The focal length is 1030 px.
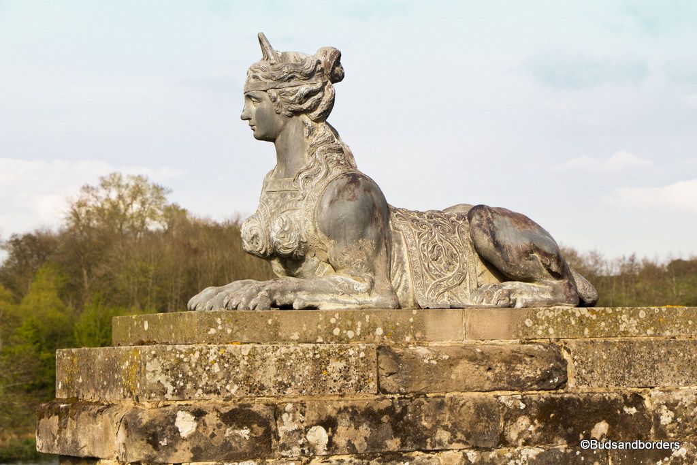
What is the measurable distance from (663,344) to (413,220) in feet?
6.02

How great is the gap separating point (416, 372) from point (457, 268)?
4.06ft

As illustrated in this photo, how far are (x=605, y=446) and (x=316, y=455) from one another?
6.07ft

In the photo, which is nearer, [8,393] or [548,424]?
[548,424]

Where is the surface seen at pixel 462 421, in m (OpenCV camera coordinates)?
(0.67, 1.11, 6.07)

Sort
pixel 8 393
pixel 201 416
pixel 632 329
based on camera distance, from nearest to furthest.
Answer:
pixel 201 416 → pixel 632 329 → pixel 8 393

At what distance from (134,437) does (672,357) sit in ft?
11.2

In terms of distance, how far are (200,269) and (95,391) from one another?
33533mm

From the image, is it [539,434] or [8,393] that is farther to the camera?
[8,393]

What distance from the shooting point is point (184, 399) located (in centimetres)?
558

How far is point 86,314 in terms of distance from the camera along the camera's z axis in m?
39.2

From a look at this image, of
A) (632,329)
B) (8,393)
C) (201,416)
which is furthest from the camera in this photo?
(8,393)

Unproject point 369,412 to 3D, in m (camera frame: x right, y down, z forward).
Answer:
(0.12, 1.03, 5.88)

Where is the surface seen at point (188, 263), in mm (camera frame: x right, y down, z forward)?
(-6258, 1228, 40281)

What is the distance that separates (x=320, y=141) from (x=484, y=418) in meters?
2.19

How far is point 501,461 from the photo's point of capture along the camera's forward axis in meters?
6.13

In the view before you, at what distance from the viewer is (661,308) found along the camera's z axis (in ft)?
22.0

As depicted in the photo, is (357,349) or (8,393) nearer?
(357,349)

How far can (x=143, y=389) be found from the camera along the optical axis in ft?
18.3

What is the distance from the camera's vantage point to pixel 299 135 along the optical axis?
23.1ft

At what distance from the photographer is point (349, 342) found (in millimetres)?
6020

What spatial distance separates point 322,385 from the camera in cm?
582

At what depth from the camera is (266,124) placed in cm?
703
